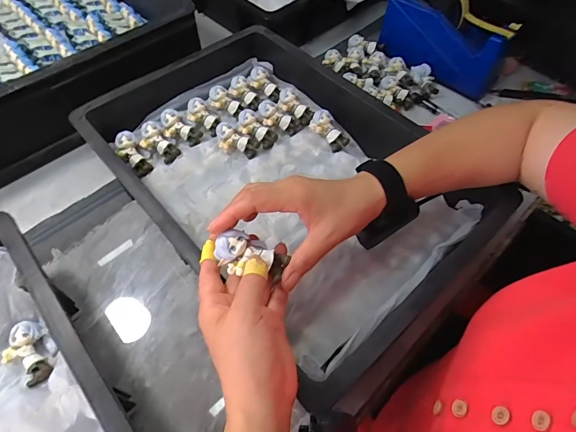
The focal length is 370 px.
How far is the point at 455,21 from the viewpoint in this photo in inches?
20.85

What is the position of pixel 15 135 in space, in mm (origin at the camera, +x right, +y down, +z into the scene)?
(-367, -108, 505)

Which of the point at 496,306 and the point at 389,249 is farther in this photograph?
the point at 389,249

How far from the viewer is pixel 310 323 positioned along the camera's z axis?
1.249ft

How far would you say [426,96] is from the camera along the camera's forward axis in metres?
0.577

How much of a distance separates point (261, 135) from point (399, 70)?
0.252 meters

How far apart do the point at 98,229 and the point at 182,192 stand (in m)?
0.122

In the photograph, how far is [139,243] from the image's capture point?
47.4 centimetres

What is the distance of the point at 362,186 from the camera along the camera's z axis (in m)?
0.341

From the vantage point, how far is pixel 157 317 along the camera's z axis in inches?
16.67

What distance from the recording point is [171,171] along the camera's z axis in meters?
0.500

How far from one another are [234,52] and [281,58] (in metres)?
0.083

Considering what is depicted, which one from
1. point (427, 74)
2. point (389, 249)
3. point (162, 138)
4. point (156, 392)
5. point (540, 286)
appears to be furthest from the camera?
point (427, 74)

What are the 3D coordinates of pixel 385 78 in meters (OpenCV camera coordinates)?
(0.152, -0.214, 0.582)

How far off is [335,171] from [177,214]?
208 millimetres

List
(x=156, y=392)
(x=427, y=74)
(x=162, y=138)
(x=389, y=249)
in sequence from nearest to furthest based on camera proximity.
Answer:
(x=156, y=392) < (x=389, y=249) < (x=162, y=138) < (x=427, y=74)

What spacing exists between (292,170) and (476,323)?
0.291m

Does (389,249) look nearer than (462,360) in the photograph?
No

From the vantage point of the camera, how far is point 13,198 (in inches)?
20.29

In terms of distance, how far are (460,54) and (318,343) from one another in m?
0.450

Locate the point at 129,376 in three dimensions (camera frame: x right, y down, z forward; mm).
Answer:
(-164, 166, 388)

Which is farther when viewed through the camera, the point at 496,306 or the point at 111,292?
the point at 111,292

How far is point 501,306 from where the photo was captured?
280mm
